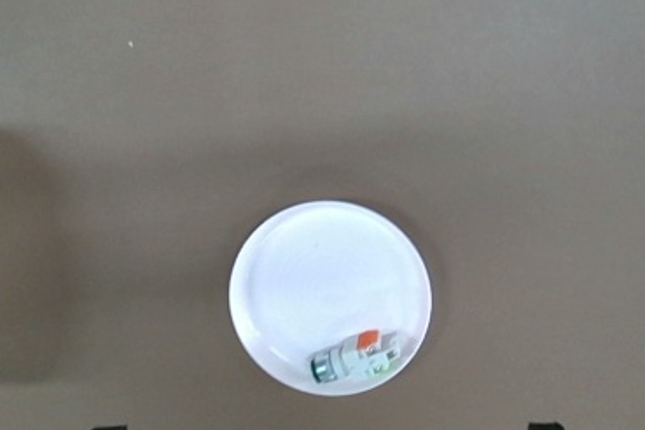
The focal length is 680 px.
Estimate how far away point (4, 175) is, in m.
0.639
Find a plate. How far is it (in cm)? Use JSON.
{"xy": [327, 271], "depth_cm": 62.6}
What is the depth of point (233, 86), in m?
0.608
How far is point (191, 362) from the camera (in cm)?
65.7
